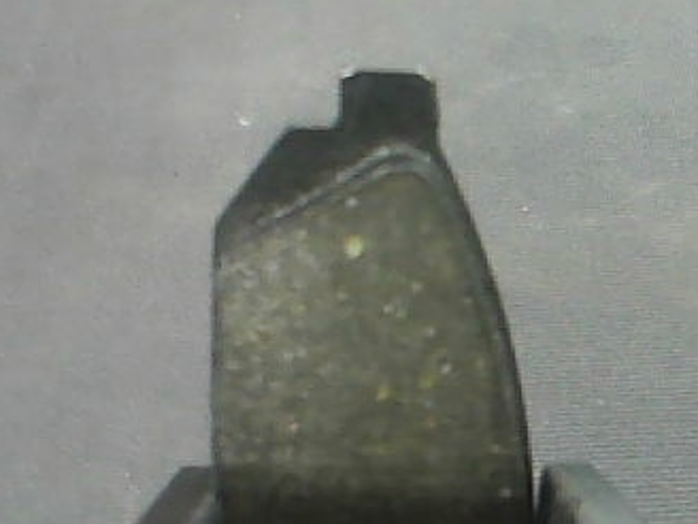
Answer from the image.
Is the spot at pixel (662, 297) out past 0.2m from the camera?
Yes
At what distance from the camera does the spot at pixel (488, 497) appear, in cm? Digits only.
11.7
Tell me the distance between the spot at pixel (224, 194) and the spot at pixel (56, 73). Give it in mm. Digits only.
136
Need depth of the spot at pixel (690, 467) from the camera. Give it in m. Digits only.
0.360
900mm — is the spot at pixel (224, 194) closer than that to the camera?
Yes
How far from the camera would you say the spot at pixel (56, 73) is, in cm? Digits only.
54.7
